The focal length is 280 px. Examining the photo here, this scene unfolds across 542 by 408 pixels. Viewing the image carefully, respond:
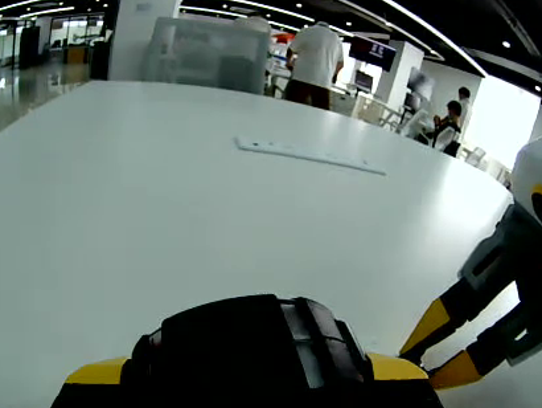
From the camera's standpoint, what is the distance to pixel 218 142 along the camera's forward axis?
42.3 cm

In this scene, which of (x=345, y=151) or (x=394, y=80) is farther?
(x=394, y=80)

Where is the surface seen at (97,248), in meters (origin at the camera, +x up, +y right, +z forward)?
(-0.031, -0.129, 0.178)

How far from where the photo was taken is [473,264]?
0.15 meters

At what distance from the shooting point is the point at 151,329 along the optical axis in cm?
14.0

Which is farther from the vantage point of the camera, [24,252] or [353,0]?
[353,0]

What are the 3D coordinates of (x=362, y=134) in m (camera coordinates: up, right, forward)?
(0.214, 0.280, 0.808)

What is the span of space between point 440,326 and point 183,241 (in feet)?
0.66

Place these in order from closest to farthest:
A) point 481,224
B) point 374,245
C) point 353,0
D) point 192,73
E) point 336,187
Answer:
point 374,245 → point 336,187 → point 481,224 → point 192,73 → point 353,0

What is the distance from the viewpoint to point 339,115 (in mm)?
1006

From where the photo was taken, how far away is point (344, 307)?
0.20 m

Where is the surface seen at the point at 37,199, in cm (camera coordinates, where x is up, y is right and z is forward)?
(0.9, -22.2, 20.0)

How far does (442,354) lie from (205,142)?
397 mm

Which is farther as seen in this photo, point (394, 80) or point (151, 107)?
point (394, 80)

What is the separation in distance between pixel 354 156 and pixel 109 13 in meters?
5.98

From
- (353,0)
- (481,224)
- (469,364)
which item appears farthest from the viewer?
(353,0)

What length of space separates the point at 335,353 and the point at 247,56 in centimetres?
113.7

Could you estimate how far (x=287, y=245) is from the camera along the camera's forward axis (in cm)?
24.4

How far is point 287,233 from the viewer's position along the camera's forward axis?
25.9 centimetres

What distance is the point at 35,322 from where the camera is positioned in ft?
0.36

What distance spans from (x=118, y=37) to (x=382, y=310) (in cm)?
535.9

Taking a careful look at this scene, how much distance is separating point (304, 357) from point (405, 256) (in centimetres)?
25.7

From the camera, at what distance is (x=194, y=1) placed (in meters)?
5.07
